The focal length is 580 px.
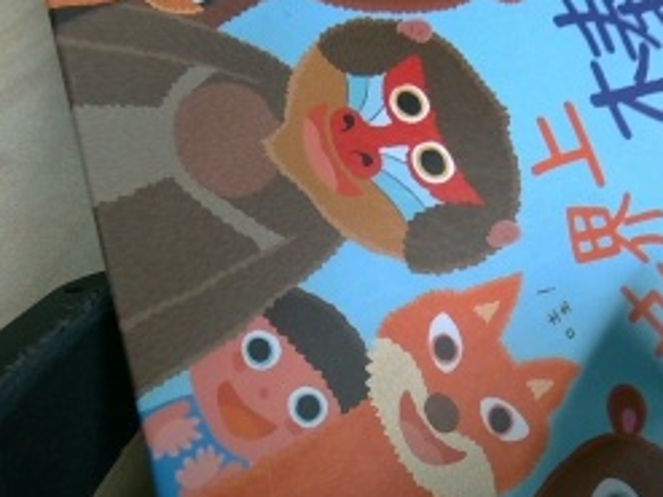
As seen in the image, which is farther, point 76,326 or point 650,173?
point 650,173

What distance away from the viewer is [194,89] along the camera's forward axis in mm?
82

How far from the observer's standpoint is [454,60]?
0.10m

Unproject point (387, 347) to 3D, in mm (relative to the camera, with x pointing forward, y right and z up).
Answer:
(79, 8, -13)

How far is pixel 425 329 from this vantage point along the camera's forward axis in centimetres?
8.1

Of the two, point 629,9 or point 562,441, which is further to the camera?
point 629,9

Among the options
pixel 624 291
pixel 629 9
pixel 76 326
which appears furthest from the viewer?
pixel 629 9

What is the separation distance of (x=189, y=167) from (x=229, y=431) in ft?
0.11

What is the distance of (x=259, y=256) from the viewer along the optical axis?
7.7cm

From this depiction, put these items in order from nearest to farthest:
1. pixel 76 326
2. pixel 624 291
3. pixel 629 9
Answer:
1. pixel 76 326
2. pixel 624 291
3. pixel 629 9

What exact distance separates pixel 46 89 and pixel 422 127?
0.08 metres

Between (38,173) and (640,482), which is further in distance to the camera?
(38,173)

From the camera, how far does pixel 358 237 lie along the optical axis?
8.2cm

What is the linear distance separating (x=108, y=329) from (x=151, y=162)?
22 mm

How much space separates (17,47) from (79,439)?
87 mm

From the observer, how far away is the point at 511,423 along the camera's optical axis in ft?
0.26

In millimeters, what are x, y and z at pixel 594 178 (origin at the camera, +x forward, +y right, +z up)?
(95, 44, 12)

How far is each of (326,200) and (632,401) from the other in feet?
0.18

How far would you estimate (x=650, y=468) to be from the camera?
8.3 cm

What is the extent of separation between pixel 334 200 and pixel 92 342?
3.6cm

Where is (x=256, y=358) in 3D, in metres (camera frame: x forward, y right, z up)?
(0.074, -0.009, -0.014)

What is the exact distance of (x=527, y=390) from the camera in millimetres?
82

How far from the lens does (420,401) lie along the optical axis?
3.06 inches
